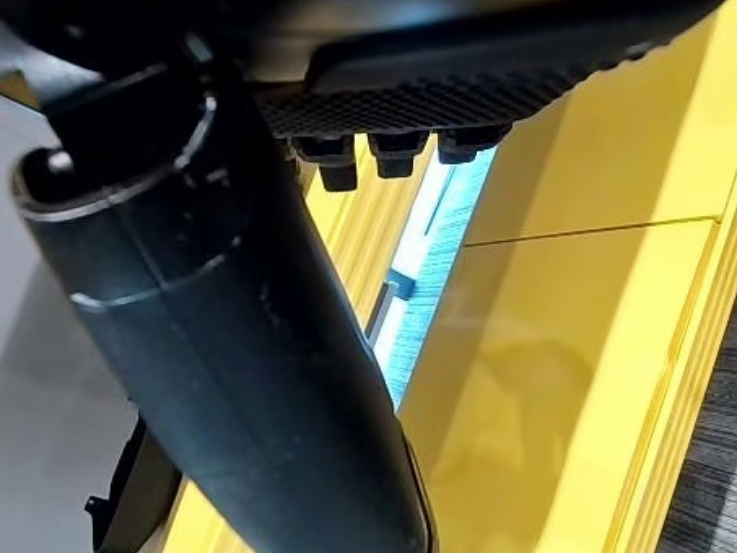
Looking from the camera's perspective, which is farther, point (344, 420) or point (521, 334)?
point (521, 334)

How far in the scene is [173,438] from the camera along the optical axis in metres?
0.068

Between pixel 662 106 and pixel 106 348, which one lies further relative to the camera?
pixel 662 106

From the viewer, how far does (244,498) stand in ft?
0.234

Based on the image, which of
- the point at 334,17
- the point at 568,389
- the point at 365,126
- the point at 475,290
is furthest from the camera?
the point at 475,290

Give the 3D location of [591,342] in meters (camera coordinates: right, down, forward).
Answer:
(0.248, 0.074, 0.554)

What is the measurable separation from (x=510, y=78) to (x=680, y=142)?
638 mm

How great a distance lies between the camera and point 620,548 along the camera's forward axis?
426mm

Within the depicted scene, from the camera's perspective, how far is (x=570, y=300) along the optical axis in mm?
611

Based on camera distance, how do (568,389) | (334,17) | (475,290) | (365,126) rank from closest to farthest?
(334,17)
(365,126)
(568,389)
(475,290)

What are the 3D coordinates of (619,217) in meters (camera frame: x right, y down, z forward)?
(0.300, -0.071, 0.608)

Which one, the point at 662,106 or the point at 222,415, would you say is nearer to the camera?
the point at 222,415

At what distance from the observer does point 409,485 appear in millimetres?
84

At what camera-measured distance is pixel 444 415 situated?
71.4cm

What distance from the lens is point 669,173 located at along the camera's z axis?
0.578 meters

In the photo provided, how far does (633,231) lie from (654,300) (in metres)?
0.100

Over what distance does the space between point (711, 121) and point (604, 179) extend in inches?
4.98

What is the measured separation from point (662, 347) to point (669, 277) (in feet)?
0.249

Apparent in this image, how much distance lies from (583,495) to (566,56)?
518 millimetres

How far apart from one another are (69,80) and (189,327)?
1.12 inches

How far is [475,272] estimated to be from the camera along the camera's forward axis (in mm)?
821

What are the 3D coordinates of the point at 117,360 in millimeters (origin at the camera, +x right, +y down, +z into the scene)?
(-33, 11, 63)

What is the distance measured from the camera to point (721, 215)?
50.2cm
